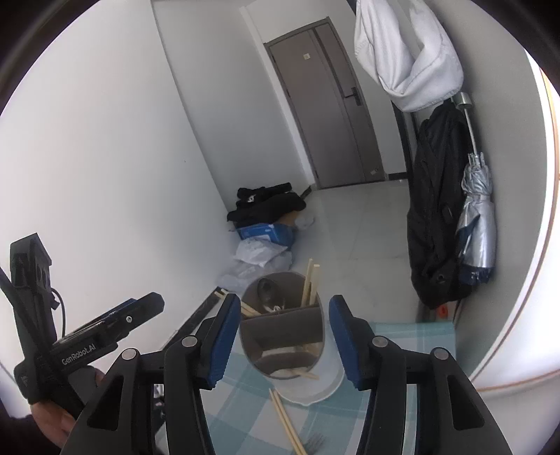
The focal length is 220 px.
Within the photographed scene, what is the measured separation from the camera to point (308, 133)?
229.0 cm

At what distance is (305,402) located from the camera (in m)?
0.245

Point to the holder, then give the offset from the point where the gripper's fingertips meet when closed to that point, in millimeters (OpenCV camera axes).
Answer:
(291, 326), offset (5, 67, 128)

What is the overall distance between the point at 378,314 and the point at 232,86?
1985 millimetres

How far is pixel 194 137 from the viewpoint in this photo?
1.169m

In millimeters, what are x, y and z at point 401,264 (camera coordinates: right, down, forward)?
(617, 114, 1030)

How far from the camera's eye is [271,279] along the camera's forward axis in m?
0.279

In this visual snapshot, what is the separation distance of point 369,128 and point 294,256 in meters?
1.623

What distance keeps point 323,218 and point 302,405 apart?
5.494ft

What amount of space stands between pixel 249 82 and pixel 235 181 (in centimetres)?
111.0

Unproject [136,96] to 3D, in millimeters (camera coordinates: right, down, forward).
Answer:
(-844, -830, 783)

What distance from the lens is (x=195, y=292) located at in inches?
45.99

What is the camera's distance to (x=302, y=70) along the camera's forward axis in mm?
1830

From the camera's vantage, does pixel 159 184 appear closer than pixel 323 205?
Yes

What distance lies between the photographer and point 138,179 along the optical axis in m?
0.886

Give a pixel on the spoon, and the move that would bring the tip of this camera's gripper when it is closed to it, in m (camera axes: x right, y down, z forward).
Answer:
(268, 291), offset (-0.024, 0.027, 0.150)

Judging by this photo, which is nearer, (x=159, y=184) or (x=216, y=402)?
(x=216, y=402)

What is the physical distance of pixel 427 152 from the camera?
29.7cm
